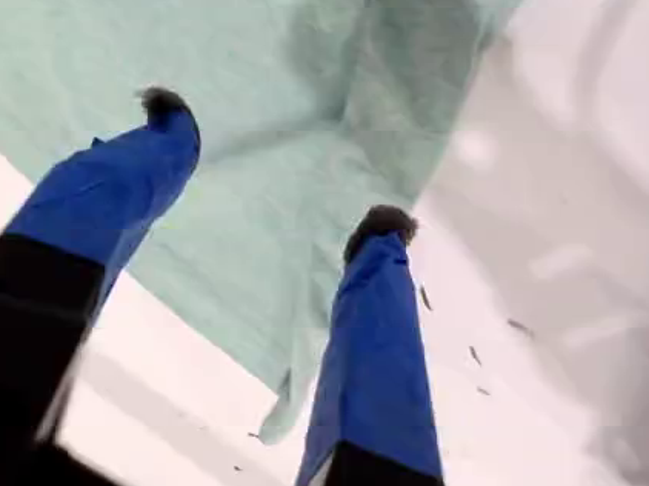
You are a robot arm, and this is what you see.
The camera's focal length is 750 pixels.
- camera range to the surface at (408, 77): 251mm.
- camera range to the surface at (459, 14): 234mm.
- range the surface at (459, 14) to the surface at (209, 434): 245mm.
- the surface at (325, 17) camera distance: 258mm.
